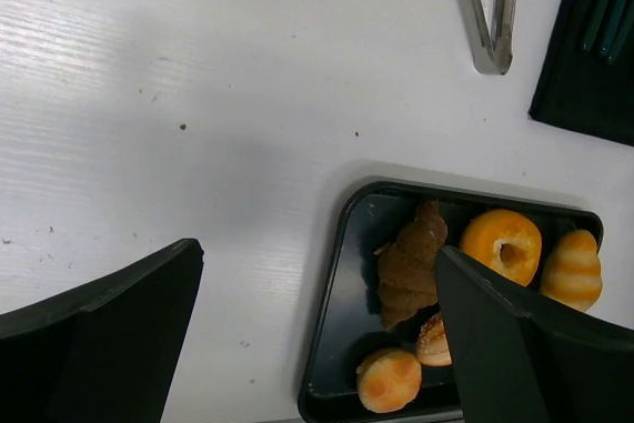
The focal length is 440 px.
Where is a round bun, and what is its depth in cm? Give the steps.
Position in the image: (391, 373)
Edge pixels: (389, 349), (389, 412)
Size in pixels = 412 - 349 = 63 px
Actual size ≈ 6.0 cm
Distance from the camera = focal length · actual size / size in pixels = 440 · 6.0 / 63 = 41.9 cm
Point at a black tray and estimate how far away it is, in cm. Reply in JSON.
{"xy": [349, 329], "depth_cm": 41.0}
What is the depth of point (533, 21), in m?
0.40
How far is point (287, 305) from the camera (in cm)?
37.5
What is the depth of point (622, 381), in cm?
5.6
